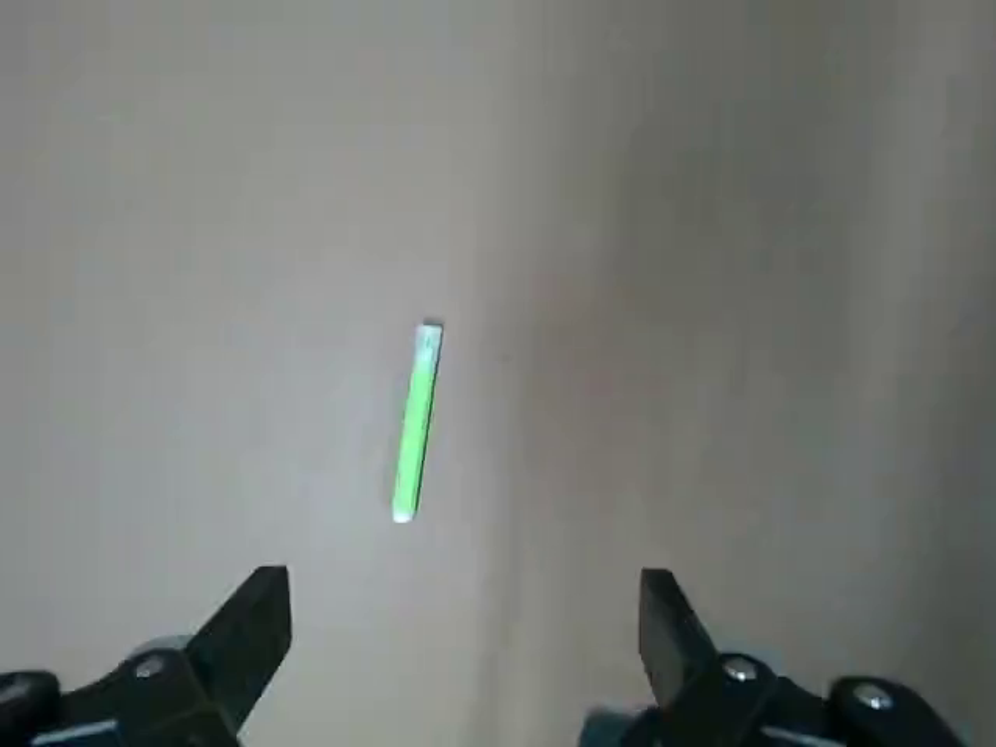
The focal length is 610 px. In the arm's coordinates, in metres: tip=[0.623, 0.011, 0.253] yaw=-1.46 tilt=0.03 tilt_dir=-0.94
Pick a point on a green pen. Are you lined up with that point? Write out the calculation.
Green pen: at (430, 330)
Where the gripper would land: (485, 417)
Error right in the image ≈ -0.035 m
Error up in the image ≈ 0.057 m
Image right, in the arm's axes = (cos(yaw), sin(yaw)) = (cos(-1.46), sin(-1.46)) = (0.111, -0.994)
Image up, in the arm's axes = (-sin(yaw), cos(yaw)) = (0.994, 0.111)
Move = error right × image right + error up × image up = -0.035 × (0.111, -0.994) + 0.057 × (0.994, 0.111) = (0.053, 0.041) m
New position = tip + move = (0.623, 0.011) + (0.053, 0.041) = (0.676, 0.052) m
Length of the move = √(0.053² + 0.041²) = 0.067 m
Lined up (within 0.02 m)? 0.067 ≥ 0.02, so no
